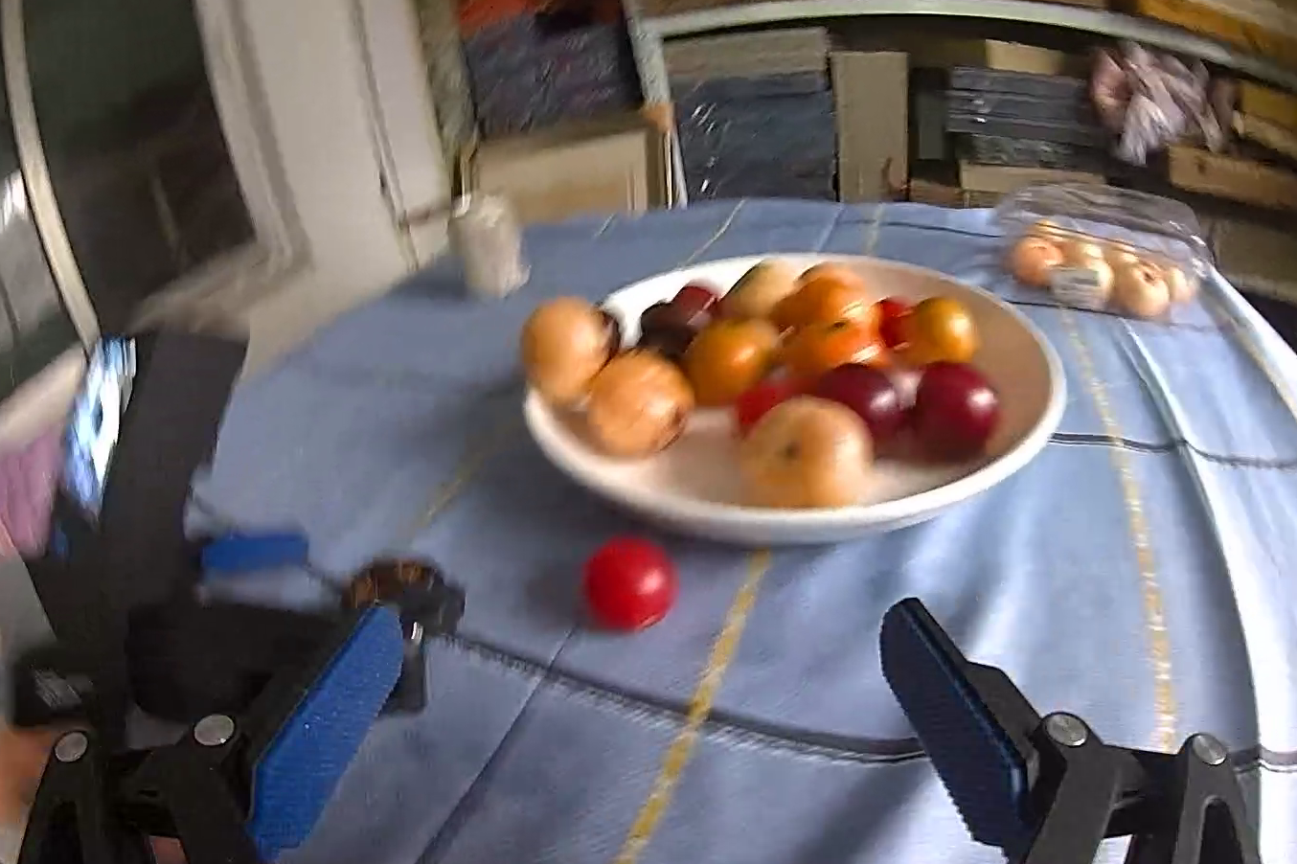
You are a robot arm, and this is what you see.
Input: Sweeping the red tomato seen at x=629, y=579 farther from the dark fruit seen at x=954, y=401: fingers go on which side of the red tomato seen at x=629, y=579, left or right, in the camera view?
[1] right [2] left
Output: [1]
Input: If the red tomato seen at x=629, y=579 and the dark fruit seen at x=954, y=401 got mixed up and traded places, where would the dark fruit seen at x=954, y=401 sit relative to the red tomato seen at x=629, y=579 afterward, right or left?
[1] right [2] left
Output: [2]
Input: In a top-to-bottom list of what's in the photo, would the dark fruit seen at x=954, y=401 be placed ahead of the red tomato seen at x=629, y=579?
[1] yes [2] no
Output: [1]
